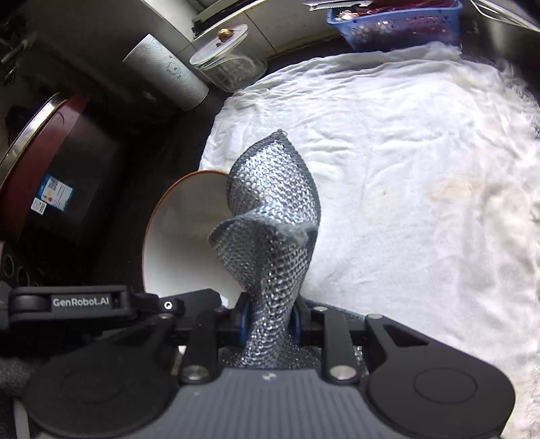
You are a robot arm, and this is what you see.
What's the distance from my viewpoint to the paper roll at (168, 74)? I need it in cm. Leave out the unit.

35.1

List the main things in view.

Silvery cloth, white cloth, round brown-rimmed dish, pale cylinder, clear container, blue basket, black gripper

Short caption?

Gripper holding a shiny silver cloth

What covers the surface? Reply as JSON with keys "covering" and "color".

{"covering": "cloth", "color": "white"}

